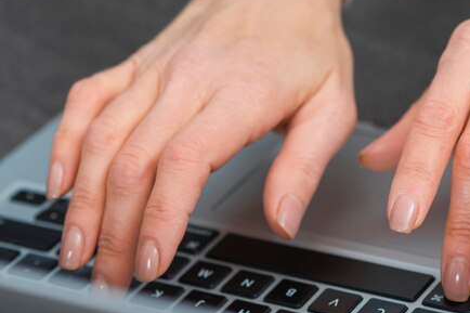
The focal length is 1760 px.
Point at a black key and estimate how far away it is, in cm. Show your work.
Location: (322, 266)
Opposite edges: (213, 247), (426, 288)
Span in pixels = sqrt((426 - 213)^2 + (288 - 247)^2) = 217 px
Real span: about 8.7 cm
Distance = focal length * real span / span in pixels = 1760 * 8.7 / 217 = 70.6 cm
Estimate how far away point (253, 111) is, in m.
0.740
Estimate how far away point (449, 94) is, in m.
0.716
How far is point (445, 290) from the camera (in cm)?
67.3
